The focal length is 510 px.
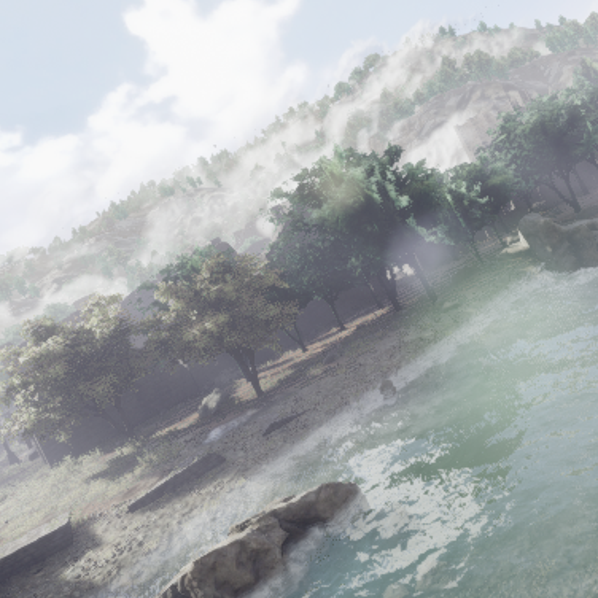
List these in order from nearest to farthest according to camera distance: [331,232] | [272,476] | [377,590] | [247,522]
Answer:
[377,590]
[247,522]
[272,476]
[331,232]

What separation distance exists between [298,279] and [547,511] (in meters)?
23.6

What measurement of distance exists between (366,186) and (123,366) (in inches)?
705

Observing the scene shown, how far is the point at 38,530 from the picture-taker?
2357 centimetres

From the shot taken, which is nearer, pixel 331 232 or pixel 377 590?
pixel 377 590

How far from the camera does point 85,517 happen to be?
2412 centimetres

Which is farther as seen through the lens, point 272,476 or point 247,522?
point 272,476

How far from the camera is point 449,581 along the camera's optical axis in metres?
12.9

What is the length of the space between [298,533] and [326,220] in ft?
70.0

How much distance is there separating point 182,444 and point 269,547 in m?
13.3

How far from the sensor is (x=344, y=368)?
96.9ft

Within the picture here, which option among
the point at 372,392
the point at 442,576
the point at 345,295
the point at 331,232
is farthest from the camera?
the point at 345,295

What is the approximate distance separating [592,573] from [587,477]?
331 cm

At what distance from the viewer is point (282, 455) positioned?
2311 centimetres

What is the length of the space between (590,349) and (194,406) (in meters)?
24.7

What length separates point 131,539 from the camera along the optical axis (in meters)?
21.2

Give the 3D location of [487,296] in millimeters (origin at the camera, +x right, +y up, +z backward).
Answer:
(12547, 190, -32604)

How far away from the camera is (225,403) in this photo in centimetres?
3110

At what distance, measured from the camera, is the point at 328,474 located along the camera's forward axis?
68.1 ft

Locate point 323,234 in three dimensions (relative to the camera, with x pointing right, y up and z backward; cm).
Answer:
(176, 435, -3337)

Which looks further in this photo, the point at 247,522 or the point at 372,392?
the point at 372,392

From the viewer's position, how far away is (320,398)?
2688cm

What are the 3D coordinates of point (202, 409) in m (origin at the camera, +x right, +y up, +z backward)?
(-5.27, -6.10, -32.23)
